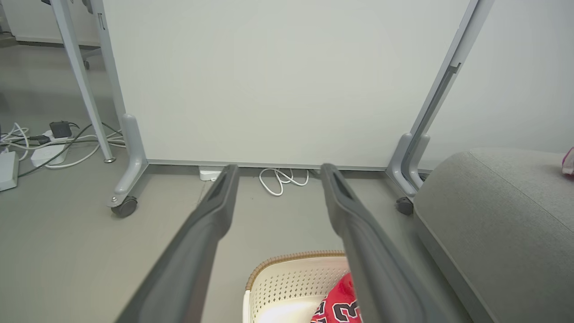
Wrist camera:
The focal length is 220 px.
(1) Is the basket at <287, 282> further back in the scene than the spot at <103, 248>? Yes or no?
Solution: No.
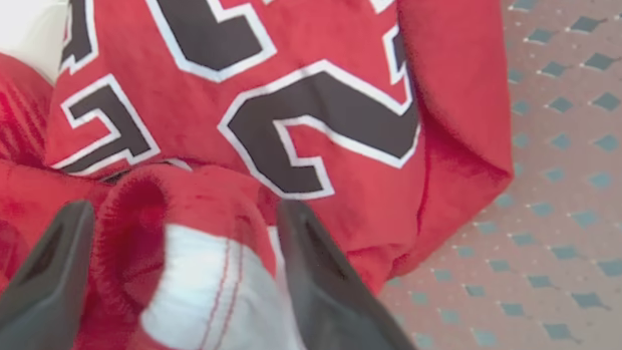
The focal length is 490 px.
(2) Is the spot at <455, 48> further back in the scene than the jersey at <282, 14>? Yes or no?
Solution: Yes.
